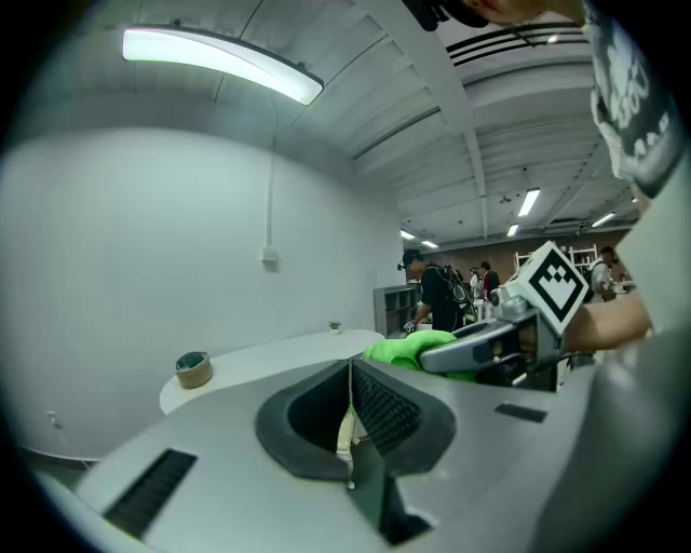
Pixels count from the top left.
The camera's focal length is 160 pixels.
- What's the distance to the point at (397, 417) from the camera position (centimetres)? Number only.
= 6.0
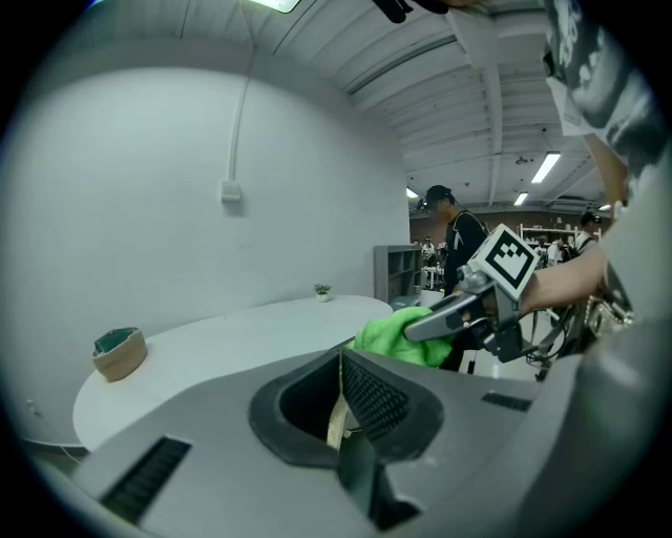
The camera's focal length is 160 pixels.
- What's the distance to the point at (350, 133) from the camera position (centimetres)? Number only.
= 114.3
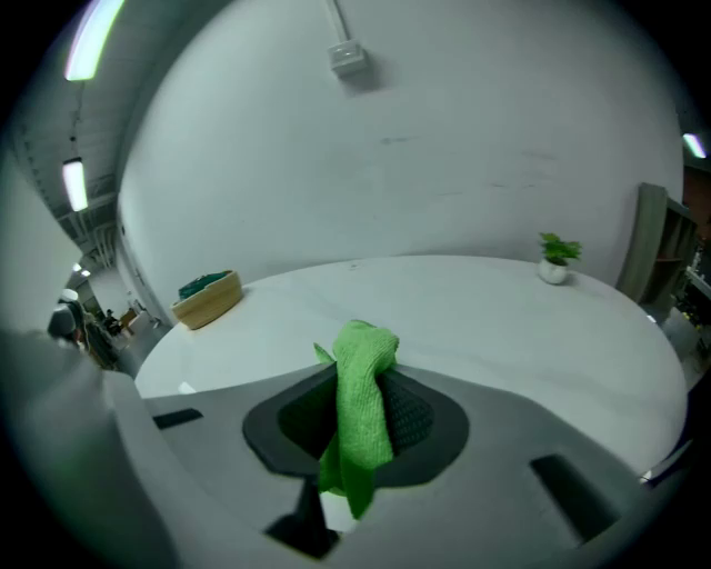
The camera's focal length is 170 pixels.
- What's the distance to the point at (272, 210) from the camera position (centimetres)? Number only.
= 51.5
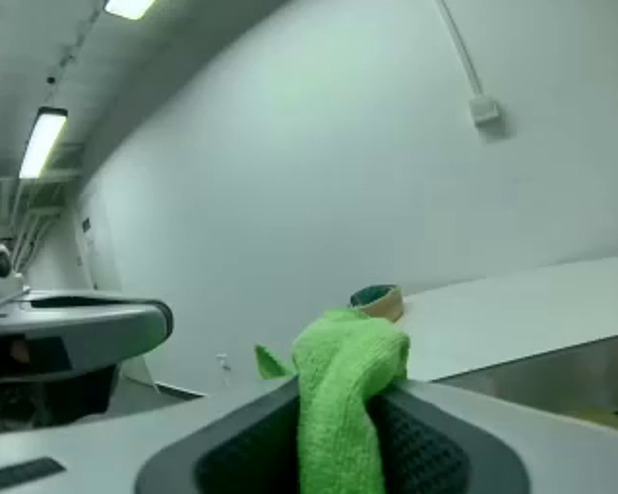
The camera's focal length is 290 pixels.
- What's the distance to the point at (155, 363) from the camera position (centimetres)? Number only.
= 255.2
